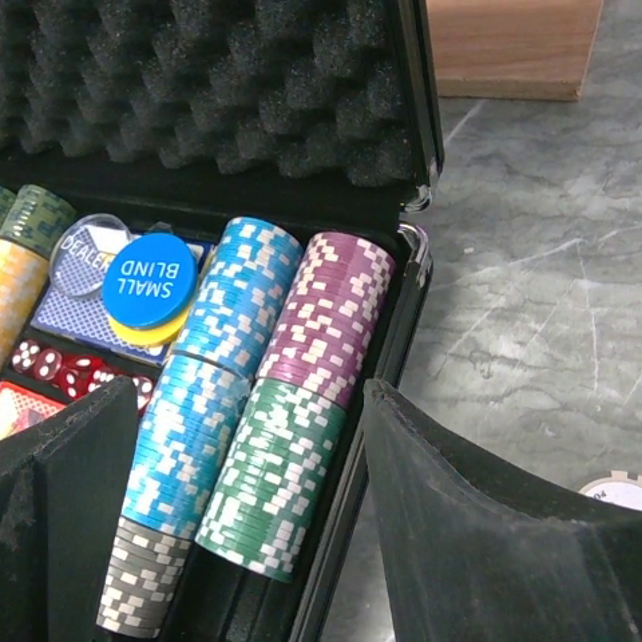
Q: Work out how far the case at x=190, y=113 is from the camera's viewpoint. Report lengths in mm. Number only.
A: 263
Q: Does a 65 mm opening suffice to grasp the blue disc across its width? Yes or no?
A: Yes
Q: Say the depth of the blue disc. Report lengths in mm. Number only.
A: 279
